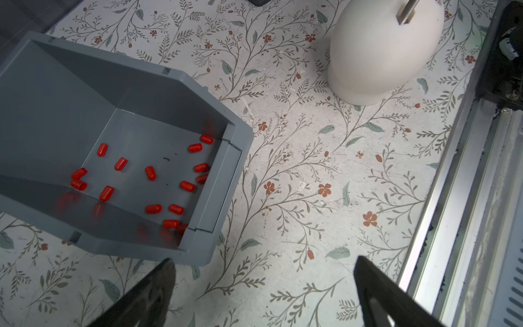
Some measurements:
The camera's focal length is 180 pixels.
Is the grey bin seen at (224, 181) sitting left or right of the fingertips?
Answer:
left
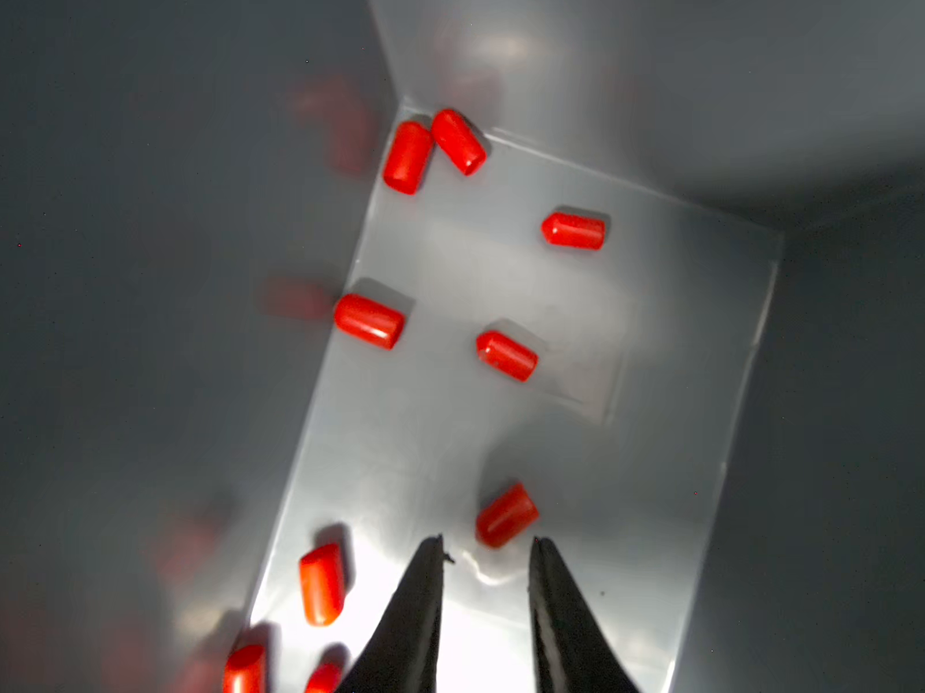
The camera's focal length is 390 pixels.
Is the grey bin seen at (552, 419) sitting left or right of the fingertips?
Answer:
right
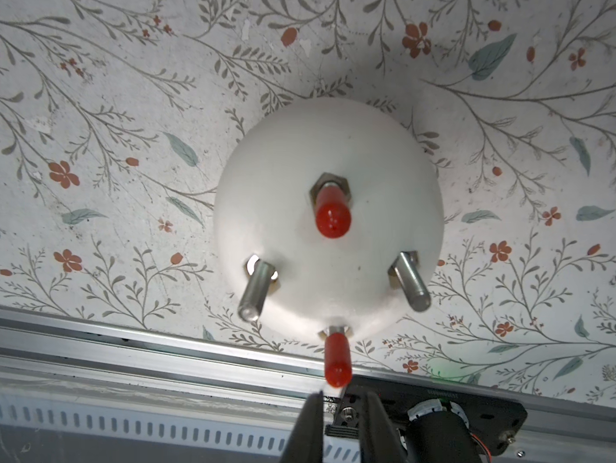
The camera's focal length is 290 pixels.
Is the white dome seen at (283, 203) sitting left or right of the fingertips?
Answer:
left
